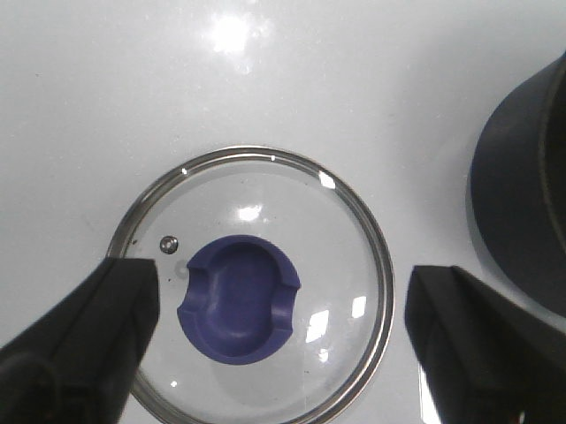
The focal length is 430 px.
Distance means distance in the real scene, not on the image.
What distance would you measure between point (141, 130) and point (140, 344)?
20.8cm

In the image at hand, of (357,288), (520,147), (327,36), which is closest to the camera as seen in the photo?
(520,147)

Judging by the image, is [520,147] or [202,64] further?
[202,64]

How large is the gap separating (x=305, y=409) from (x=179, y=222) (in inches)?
5.28

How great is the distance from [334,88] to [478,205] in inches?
4.48

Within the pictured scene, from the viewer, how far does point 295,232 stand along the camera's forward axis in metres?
0.27

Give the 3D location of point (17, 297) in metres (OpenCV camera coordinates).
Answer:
(-0.161, 0.063, 0.264)

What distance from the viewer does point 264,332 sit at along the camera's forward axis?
0.693ft

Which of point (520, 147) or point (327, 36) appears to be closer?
point (520, 147)

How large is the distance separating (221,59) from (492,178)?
18.0cm

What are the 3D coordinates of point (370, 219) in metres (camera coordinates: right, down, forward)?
(0.053, 0.017, 0.265)

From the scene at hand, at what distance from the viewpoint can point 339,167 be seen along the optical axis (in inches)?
10.86

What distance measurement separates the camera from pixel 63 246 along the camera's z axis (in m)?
0.27

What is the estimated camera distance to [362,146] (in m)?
0.28

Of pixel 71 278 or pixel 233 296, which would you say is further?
pixel 71 278

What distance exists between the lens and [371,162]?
0.28 meters

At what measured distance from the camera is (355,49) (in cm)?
28.6

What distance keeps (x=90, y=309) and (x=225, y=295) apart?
13.4cm

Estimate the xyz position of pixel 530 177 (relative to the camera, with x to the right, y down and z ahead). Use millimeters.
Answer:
(109, -6, 193)

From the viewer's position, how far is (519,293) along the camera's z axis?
0.27m

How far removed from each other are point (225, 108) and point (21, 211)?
14.2 cm

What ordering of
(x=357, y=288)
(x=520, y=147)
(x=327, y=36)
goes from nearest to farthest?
1. (x=520, y=147)
2. (x=357, y=288)
3. (x=327, y=36)

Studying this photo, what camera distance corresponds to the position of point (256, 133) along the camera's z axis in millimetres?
278
